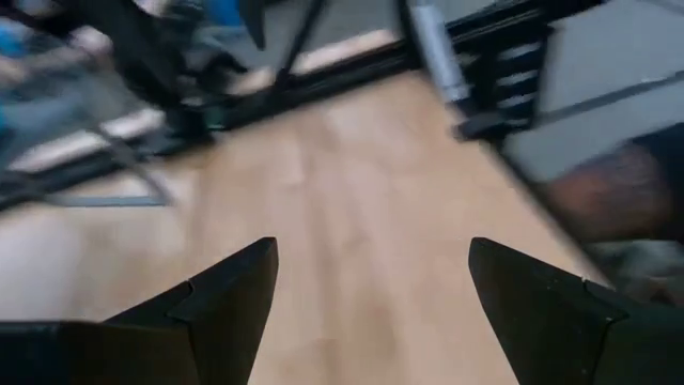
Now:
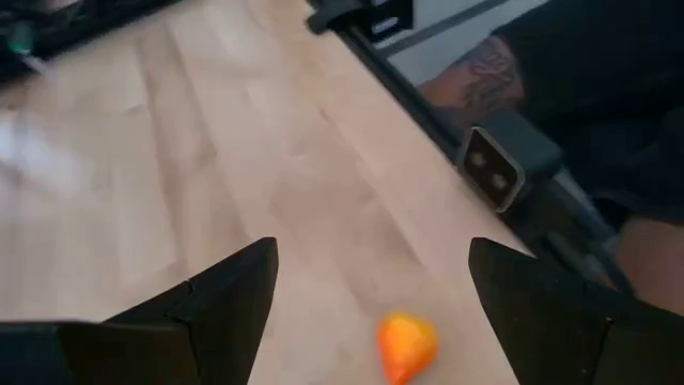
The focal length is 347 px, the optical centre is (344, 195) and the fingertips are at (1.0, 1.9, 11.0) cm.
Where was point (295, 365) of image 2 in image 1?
out of view
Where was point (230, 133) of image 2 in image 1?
[379, 224]
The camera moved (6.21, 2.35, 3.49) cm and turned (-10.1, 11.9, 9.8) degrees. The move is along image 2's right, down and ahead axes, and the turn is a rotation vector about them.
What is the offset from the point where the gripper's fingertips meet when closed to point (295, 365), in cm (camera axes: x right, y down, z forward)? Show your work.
In image 1: out of view, so can't triangulate
Estimated depth ≈ 19.7 cm
Right of the camera = (x - centre x) · depth / focal length = (295 - 344) · 19.7 / 347 = -2.8 cm
Down from the camera = (y - centre y) · depth / focal length = (365 - 195) · 19.7 / 347 = 9.7 cm
From the fingertips = (right, down, depth) - fingertips = (-2.8, 9.7, 19.7) - (1.0, 1.9, 11.0) = (-3.8, 7.8, 8.7) cm
Between the fingers? no
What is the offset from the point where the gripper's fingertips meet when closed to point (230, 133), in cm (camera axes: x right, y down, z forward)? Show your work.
In image 1: (379, 224)
Lens distortion: small
Without the rotation = (379, 224) rotated by (10.1, -11.9, -9.8) degrees = (306, 163)
Shift in x = 306 - 230 = 76 px
Pixels from centre = 306 - 344 = -38 px
Depth = (focal length · move right - pixels from centre · move ahead) / shift = (347 · 6.21 - (-38) · 3.49) / 76 = (2154.87 - (-132.62)) / 76 = 2287.49 / 76 = 30.1 cm
Right of the camera = (x - centre x) · depth / focal length = (230 - 344) · 30.1 / 347 = -9.9 cm
Down from the camera = (y - centre y) · depth / focal length = (133 - 195) · 30.1 / 347 = -5.4 cm
From the fingertips = (right, down, depth) - fingertips = (-9.9, -5.4, 30.1) - (1.0, 1.9, 11.0) = (-10.9, -7.3, 19.1) cm
Between the fingers? no
